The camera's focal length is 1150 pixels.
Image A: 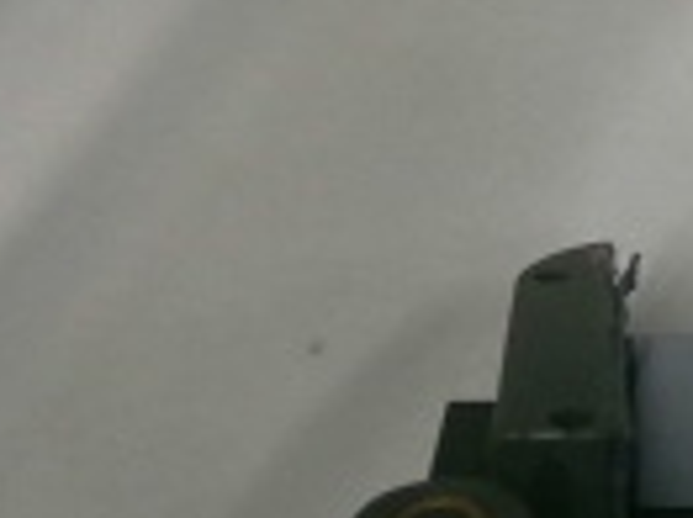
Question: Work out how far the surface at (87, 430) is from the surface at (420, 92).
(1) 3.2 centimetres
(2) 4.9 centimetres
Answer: (2) 4.9 centimetres

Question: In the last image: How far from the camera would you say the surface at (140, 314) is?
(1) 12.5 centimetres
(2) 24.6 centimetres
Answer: (1) 12.5 centimetres

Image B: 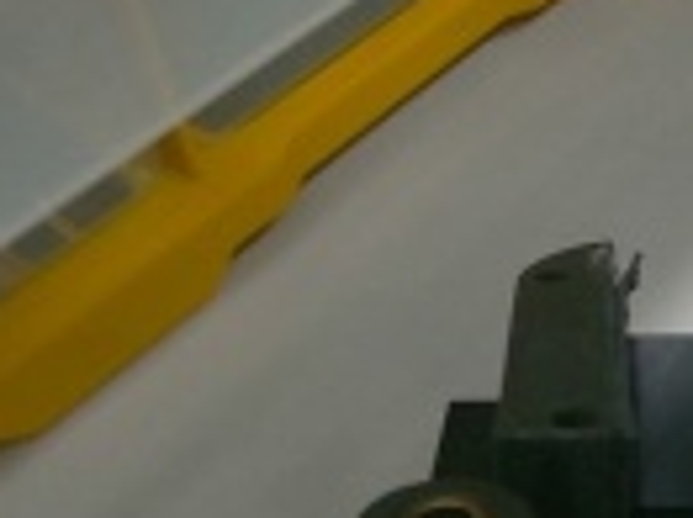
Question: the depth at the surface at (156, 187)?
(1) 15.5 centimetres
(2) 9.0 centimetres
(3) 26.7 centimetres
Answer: (3) 26.7 centimetres

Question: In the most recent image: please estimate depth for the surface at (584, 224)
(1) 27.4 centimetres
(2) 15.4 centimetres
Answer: (1) 27.4 centimetres

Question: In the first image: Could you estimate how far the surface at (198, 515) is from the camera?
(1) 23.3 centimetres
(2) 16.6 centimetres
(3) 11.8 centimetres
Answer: (3) 11.8 centimetres

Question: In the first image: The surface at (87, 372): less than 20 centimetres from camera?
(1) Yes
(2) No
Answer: (1) Yes

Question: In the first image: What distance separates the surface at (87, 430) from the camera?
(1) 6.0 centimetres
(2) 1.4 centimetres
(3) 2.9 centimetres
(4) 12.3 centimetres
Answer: (4) 12.3 centimetres

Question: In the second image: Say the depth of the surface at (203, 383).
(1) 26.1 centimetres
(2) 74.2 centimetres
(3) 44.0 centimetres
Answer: (1) 26.1 centimetres

